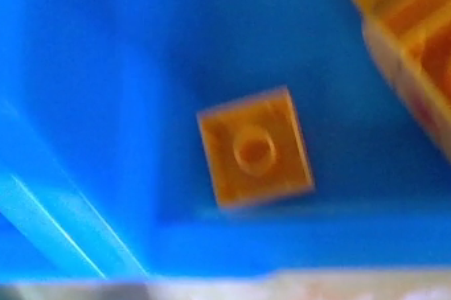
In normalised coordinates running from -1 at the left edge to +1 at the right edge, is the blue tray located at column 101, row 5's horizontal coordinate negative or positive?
negative
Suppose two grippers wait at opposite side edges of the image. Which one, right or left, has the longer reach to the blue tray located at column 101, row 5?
right
